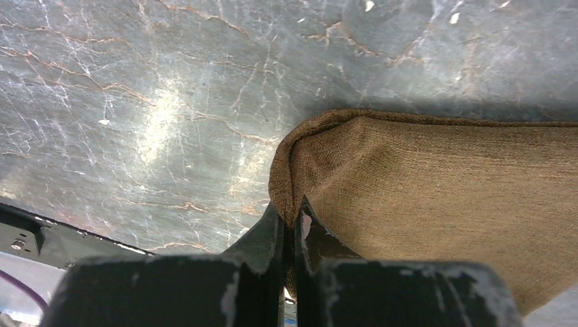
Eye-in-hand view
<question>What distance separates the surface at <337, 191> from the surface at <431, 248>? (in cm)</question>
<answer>The surface at <337, 191> and the surface at <431, 248> are 9.1 cm apart.</answer>
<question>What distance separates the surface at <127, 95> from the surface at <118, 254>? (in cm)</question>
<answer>The surface at <127, 95> and the surface at <118, 254> are 21.8 cm apart.</answer>
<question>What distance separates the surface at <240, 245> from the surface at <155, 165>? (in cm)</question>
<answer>The surface at <240, 245> and the surface at <155, 165> are 12.9 cm apart.</answer>
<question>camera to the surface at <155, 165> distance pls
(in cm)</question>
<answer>Measured from the camera, the surface at <155, 165> is 18.9 cm away.</answer>
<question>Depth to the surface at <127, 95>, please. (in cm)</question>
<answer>From where the picture was taken, the surface at <127, 95> is about 15.0 cm away.</answer>
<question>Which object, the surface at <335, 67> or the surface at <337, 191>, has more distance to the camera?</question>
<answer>Of the surface at <335, 67> and the surface at <337, 191>, the camera is farther from the surface at <337, 191>.</answer>
